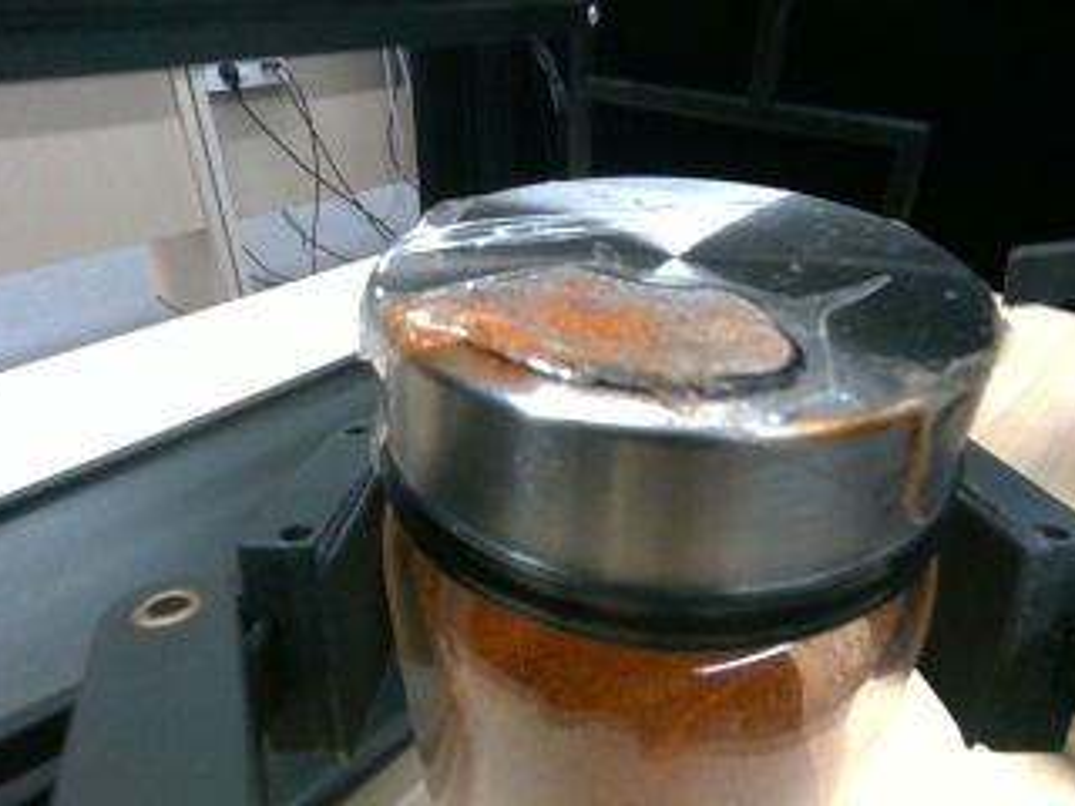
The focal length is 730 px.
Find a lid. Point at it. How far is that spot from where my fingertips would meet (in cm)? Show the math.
Where the fingertips would meet: pixel (639, 451), depth ~ 11.4 cm
Lid: pixel (680, 354), depth ~ 6.2 cm
Ahead = object depth - fingertip depth = 6.2 - 11.4 = -5.2 cm
Right of the fingertips ~ -0.1 cm
Down from the fingertips ~ -1.2 cm
Total distance = sqrt(ahead**2 + right**2 + down**2) = sqrt((-5.2)**2 + (-0.1)**2 + (-1.2)**2) = 5.3 cm
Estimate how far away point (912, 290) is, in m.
0.075
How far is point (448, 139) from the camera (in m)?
1.444
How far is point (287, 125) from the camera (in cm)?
160.7
